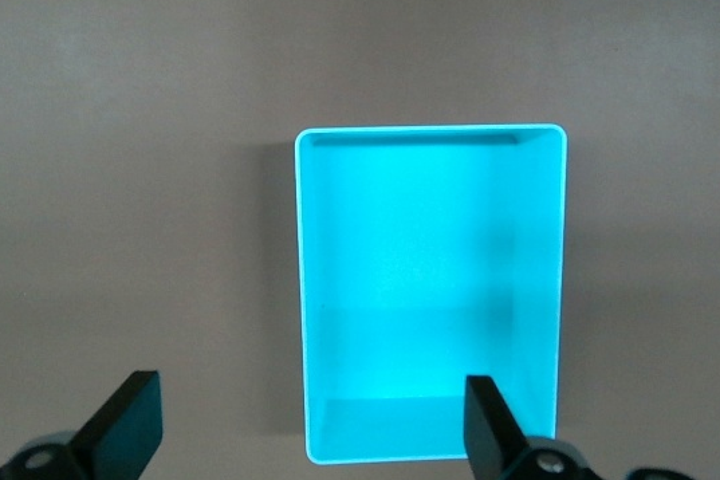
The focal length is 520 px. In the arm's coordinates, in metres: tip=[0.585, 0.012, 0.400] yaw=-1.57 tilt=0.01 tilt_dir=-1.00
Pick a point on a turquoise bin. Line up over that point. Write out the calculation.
Turquoise bin: at (431, 227)
Spot straight below the gripper: (334, 212)
Gap right in the picture ≈ 0.104 m
Gap up in the picture ≈ -0.017 m
Picture right, in the arm's axes = (cos(yaw), sin(yaw)) = (cos(-1.57), sin(-1.57)) = (0.001, -1.000)
Picture up, in the arm's axes = (-sin(yaw), cos(yaw)) = (1.000, 0.001)
Move = gap right · picture right + gap up · picture up = 0.104 · (0.001, -1.000) + (-0.017) · (1.000, 0.001) = (-0.017, -0.104) m
New position = tip + move = (0.585, 0.012) + (-0.017, -0.104) = (0.568, -0.092) m
Distance to move = √((-0.017)² + (-0.104)²) = 0.105 m
Already lined up (within 0.02 m)? 0.105 ≥ 0.02, so no
